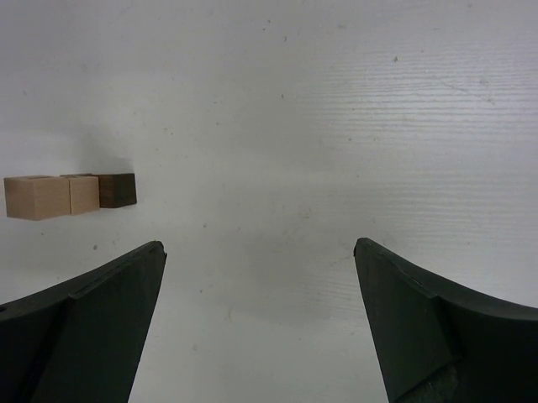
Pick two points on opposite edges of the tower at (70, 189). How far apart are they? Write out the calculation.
Actual size ≈ 3.1 cm
Edge pixels: (70, 174), (71, 214)
Apparent size = √((71 - 70)² + (214 - 174)²) = 40 px
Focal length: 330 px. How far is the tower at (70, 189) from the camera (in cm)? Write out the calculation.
Depth = focal length × actual size / apparent size = 330 × 3.1 / 40 = 25.6 cm
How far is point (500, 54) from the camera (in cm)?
21.8
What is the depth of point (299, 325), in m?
0.287
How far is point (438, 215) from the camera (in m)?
0.243
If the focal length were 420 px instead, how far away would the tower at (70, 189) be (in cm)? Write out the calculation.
Depth = focal length × actual size / apparent size = 420 × 3.1 / 40 = 32.5 cm
